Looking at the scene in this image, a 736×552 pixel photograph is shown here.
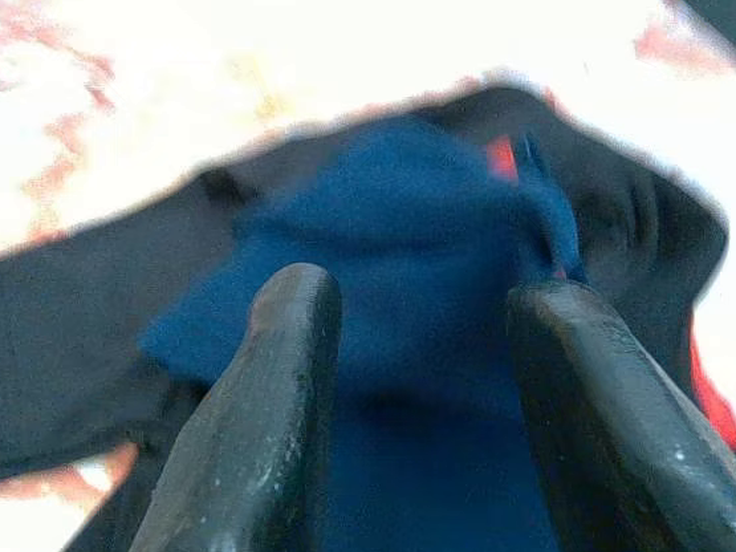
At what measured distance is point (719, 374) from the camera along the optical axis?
0.191 metres

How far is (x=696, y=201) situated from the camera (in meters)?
0.177

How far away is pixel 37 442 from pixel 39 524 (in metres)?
0.032

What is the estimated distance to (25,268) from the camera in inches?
10.74

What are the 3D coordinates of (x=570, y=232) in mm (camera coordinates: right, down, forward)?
(46, -10, 120)

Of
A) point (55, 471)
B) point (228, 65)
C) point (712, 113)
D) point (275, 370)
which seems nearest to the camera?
point (275, 370)

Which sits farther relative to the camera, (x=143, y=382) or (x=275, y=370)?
(x=143, y=382)

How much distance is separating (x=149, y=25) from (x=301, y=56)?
206mm

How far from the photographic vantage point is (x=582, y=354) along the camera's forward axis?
0.067 m

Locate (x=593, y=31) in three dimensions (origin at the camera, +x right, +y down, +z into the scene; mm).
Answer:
(179, -194, 417)

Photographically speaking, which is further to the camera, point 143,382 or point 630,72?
point 630,72

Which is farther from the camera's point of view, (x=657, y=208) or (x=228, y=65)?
(x=228, y=65)

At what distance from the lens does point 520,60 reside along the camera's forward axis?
391 millimetres

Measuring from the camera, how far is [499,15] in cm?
45.9

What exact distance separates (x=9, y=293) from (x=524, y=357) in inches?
10.34

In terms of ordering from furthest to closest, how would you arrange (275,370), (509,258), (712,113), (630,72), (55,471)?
(630,72) > (712,113) > (55,471) > (509,258) > (275,370)

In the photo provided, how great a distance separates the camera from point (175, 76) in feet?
1.439

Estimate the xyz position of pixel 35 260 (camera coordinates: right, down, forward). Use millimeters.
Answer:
(-167, -8, 276)

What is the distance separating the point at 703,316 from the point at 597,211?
0.074 meters

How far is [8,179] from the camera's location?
1.156ft

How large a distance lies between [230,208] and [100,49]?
1.122 ft

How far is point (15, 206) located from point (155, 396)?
204 millimetres

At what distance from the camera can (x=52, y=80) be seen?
46.5 cm
